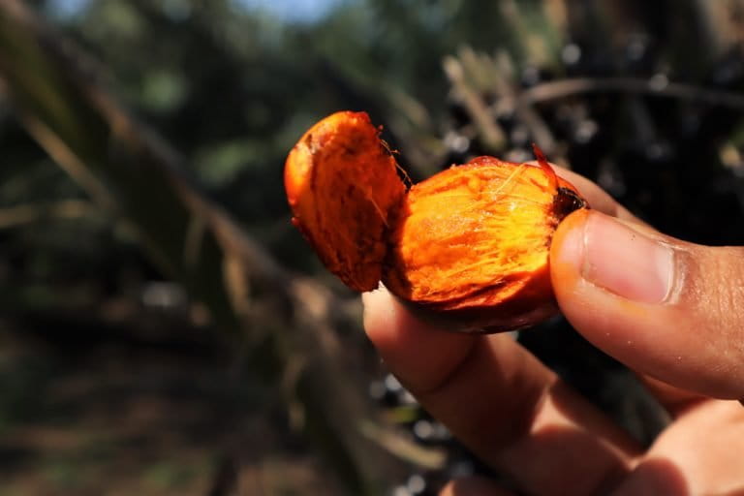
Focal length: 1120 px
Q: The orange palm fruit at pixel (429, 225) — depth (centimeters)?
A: 16.3
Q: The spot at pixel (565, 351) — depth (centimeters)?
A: 23.6
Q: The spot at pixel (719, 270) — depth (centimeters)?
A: 15.8
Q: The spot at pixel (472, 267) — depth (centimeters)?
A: 15.8
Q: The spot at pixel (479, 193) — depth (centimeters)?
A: 16.2
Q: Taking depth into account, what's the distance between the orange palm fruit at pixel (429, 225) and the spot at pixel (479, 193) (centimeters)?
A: 0.8
